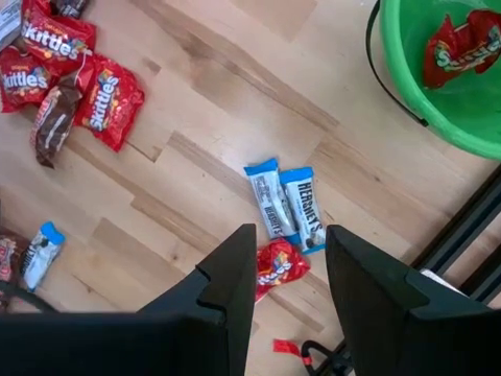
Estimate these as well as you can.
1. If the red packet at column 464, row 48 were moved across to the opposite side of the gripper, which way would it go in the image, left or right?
Left.
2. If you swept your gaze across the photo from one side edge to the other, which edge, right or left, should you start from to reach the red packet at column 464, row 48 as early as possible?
Right.
